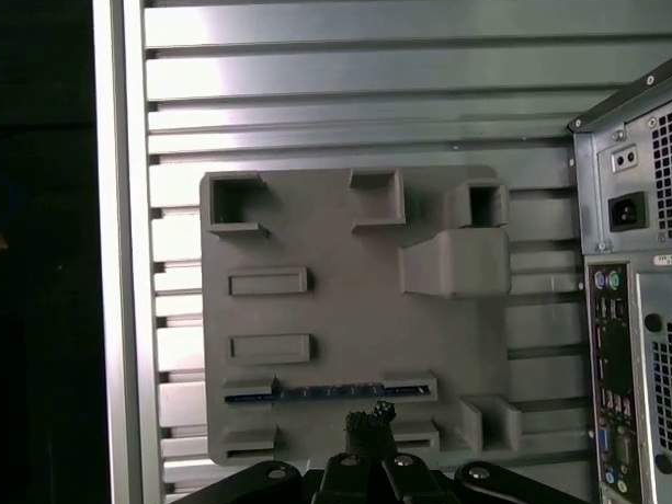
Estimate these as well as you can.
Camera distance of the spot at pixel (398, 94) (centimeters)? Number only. 32.8
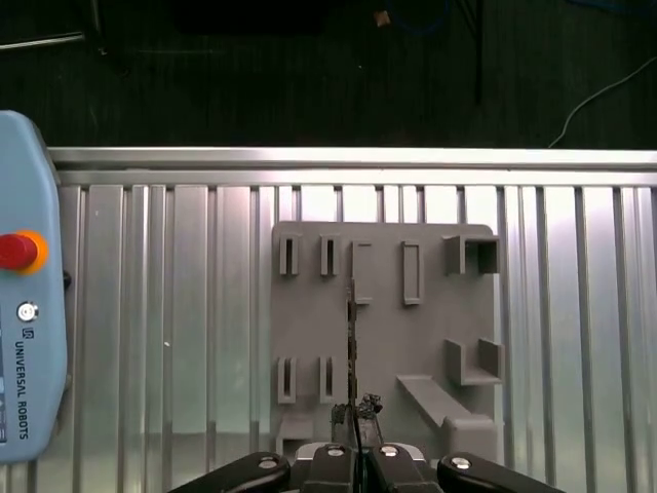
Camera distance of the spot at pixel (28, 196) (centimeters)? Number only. 33.7
